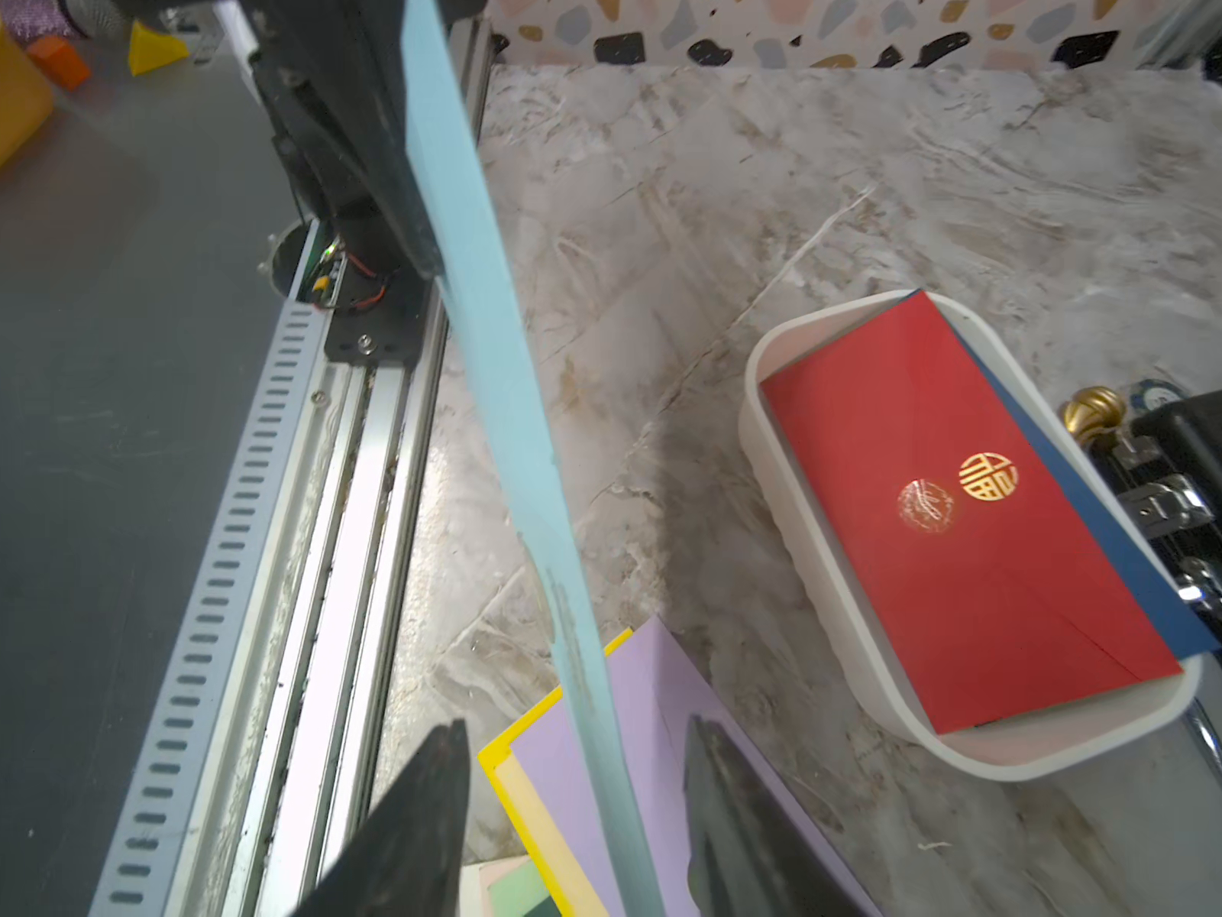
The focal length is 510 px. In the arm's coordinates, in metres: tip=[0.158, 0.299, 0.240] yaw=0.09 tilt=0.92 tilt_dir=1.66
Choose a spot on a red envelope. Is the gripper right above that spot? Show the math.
Red envelope: pixel (1017, 625)
Where the gripper would land: (579, 747)
Gap right in the image ≈ 0.235 m
Gap up in the image ≈ 0.052 m
Image right, in the arm's axes = (cos(yaw), sin(yaw)) = (cos(0.09), sin(0.09)) = (0.996, 0.090)
Image up, in the arm's axes = (-sin(yaw), cos(yaw)) = (-0.090, 0.996)
Move = gap right × image right + gap up × image up = 0.235 × (0.996, 0.090) + 0.052 × (-0.090, 0.996) = (0.229, 0.073) m
Target = tip + move = (0.158, 0.299) + (0.229, 0.073) = (0.387, 0.372) m
Length of the move = √(0.229² + 0.073²) = 0.240 m
Lined up (within 0.02 m)? 0.240 ≥ 0.02, so no
